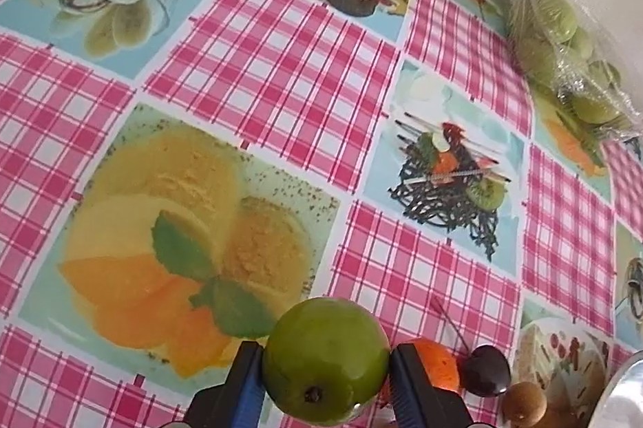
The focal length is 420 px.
**Question:** The green fruit at (324, 360) stays put; if you carried the steel bowl at (638, 420) there, would you move it right or left across the image?
A: left
B: right
**Answer:** A

**Question:** Is the green fruit at (324, 360) narrower than 7.1 centimeters or not?
A: Yes
B: No
**Answer:** A

**Question:** Seen from the camera, does the steel bowl at (638, 420) have to move closer or farther to get over to the green fruit at (324, 360)?
A: closer
B: farther
**Answer:** A

